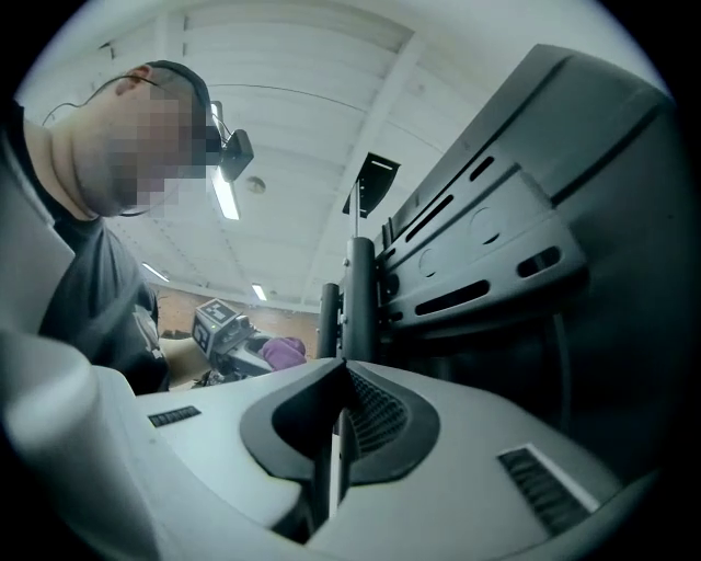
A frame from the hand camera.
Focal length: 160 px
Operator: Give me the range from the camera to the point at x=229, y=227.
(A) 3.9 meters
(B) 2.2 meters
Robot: B
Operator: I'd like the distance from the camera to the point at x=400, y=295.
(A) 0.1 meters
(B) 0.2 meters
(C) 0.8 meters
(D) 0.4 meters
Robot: B
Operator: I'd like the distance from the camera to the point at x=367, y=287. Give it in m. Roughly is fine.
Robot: 0.2 meters.
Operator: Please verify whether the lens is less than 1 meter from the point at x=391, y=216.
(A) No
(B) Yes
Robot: A
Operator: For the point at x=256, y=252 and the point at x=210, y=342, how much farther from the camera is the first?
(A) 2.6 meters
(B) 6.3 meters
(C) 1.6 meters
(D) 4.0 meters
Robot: A
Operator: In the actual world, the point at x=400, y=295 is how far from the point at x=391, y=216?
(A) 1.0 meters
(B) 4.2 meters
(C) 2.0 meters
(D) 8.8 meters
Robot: C
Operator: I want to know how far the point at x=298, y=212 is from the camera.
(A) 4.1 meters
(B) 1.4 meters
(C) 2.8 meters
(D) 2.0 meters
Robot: D
